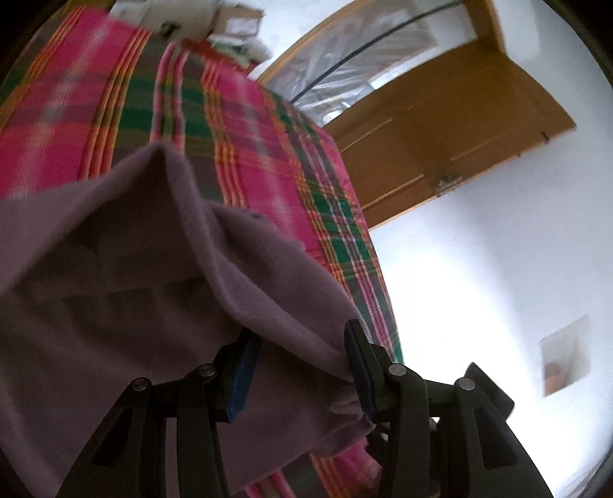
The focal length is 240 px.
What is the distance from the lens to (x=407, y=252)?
56.36 inches

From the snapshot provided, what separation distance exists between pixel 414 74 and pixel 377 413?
1.969 m

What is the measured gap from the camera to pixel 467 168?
0.963m

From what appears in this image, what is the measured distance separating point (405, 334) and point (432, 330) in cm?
18.7

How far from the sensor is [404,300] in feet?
4.718

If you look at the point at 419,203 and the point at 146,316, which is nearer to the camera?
the point at 146,316

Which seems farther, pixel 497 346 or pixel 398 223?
pixel 398 223

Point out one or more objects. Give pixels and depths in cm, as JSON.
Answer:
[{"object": "purple garment", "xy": [134, 268], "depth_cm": 11.7}]

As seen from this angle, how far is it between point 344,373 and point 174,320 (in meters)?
0.109

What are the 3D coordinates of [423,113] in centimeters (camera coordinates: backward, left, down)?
(-114.3, -74.6, -95.2)

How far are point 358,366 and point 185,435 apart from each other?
68mm

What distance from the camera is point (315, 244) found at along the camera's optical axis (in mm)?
299

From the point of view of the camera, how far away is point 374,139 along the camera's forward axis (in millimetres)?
1393

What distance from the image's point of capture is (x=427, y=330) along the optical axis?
132.3cm

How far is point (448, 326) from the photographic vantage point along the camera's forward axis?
123.3 centimetres

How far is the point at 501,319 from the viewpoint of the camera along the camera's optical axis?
100.3cm

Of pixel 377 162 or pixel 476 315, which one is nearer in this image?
pixel 476 315

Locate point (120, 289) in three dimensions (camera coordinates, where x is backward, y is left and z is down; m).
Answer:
(-0.113, 0.115, 0.016)
